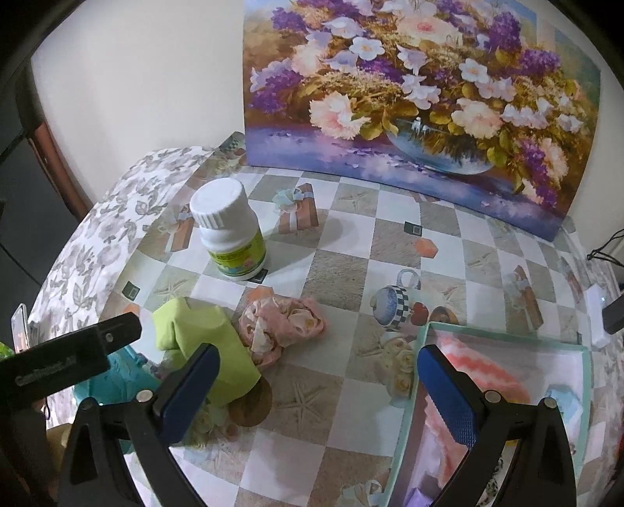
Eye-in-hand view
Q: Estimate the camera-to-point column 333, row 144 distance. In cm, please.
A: 31.7 cm.
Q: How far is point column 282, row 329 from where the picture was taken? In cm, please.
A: 19.0 cm.
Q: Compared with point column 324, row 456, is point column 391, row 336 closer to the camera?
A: No.
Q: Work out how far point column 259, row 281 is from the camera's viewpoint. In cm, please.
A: 25.6 cm.
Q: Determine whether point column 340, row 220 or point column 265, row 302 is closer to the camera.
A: Point column 265, row 302.
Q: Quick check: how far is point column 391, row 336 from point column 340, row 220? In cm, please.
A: 15.7 cm.
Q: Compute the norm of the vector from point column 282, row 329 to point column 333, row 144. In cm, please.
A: 27.4 cm.
